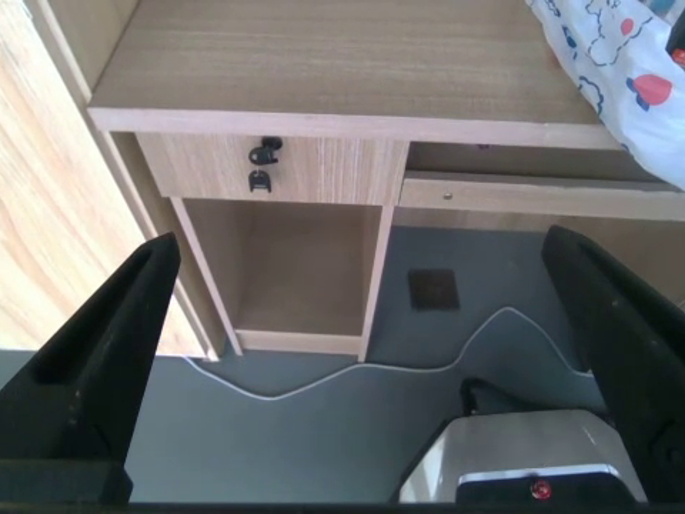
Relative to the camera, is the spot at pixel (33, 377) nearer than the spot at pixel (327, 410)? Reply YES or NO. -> YES
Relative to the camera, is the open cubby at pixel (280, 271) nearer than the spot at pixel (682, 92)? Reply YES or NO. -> NO
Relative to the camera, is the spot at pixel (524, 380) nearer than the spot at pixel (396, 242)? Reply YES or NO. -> YES
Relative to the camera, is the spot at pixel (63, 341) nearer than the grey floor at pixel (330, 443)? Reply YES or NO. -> YES
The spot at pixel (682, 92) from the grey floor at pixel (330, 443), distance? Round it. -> 33 in
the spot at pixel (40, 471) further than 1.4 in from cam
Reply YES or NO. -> YES
